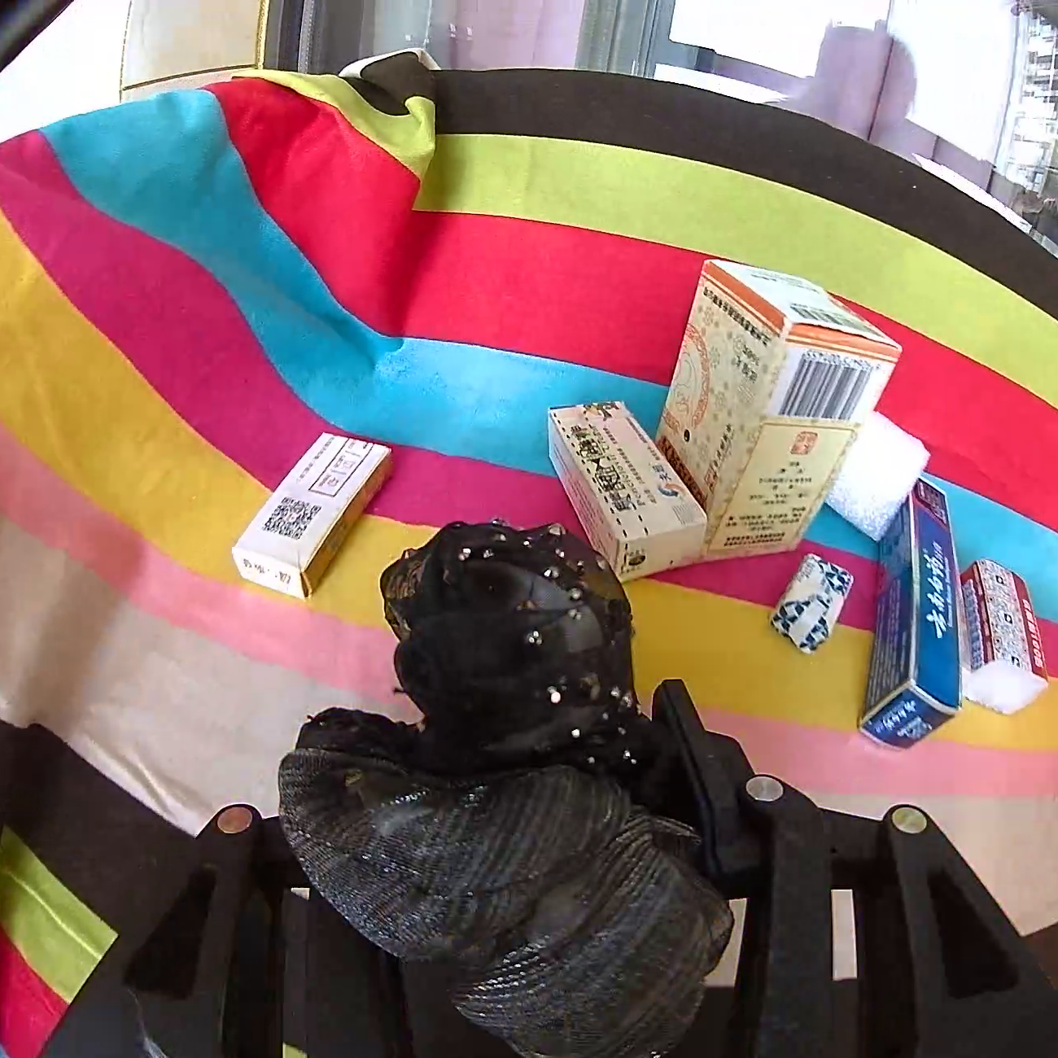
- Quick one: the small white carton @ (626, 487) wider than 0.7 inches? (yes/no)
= yes
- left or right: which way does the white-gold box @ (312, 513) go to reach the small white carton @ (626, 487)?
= right
